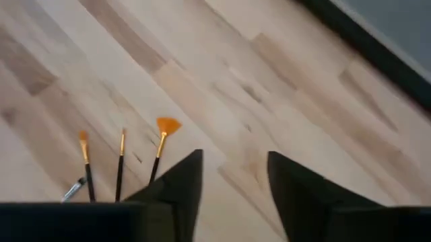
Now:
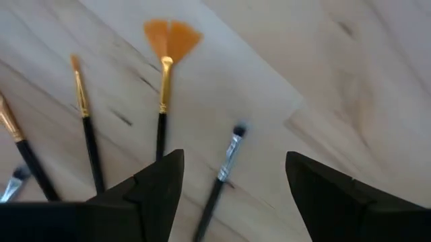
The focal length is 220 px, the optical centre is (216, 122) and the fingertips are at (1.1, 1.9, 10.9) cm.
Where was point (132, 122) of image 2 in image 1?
[142, 160]
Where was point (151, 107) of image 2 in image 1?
[152, 154]
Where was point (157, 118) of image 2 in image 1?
[154, 160]
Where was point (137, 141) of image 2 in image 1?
[142, 170]
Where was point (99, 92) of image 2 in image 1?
[130, 145]
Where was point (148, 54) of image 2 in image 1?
[156, 130]
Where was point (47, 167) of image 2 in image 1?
[94, 179]
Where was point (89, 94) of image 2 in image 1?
[125, 145]
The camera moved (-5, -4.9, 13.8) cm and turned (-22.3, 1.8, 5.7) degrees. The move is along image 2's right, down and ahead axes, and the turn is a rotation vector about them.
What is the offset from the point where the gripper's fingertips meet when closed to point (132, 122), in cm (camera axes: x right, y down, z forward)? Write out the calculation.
Match in image 1: (142, 160)
Lens distortion: small
Without the rotation = (142, 160) rotated by (22.3, -1.8, -5.7) degrees = (134, 81)
Shift in y = 81 - 122 = -41 px
Pixels from centre = 81 - 122 = -41 px
Depth = (focal length * move down - pixels from centre * move ahead) / shift = (220 * (-4.9) - (-41) * 13.8) / (-41) = (-1078 - (-565.8)) / (-41) = -512.2 / (-41) = 12.5 cm
Right of the camera = (x - centre x) * depth / focal length = (132 - 216) * 12.5 / 220 = -4.8 cm
Down from the camera = (y - centre y) * depth / focal length = (122 - 122) * 12.5 / 220 = 0.0 cm
Offset = (right, down, depth) - fingertips = (-4.8, 0.0, 12.5) - (1.1, 1.9, 10.9) = (-5.9, -1.9, 1.6) cm
Would the fingertips close on that exact spot? no
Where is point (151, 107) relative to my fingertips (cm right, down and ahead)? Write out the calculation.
Match in image 1: (152, 154)
Lens distortion: small
Without the rotation = (152, 154) rotated by (22.3, -1.8, -5.7) degrees = (143, 74)
Shift in y = 74 - 107 = -33 px
Pixels from centre = 74 - 122 = -48 px
Depth = (focal length * move down - pixels from centre * move ahead) / shift = (220 * (-4.9) - (-48) * 13.8) / (-33) = (-1078 - (-662.4)) / (-33) = -415.6 / (-33) = 12.6 cm
Right of the camera = (x - centre x) * depth / focal length = (151 - 216) * 12.6 / 220 = -3.7 cm
Down from the camera = (y - centre y) * depth / focal length = (107 - 122) * 12.6 / 220 = -0.9 cm
Offset = (right, down, depth) - fingertips = (-3.7, -0.9, 12.6) - (1.1, 1.9, 10.9) = (-4.8, -2.8, 1.7) cm
Would the fingertips close on that exact spot? no
